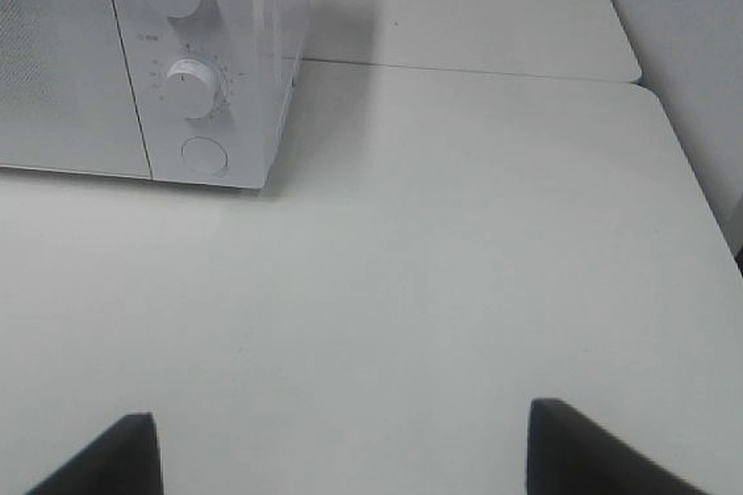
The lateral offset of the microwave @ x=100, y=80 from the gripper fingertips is 15.9 centimeters to the left.
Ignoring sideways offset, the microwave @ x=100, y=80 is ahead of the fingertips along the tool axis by 39.3 centimeters.
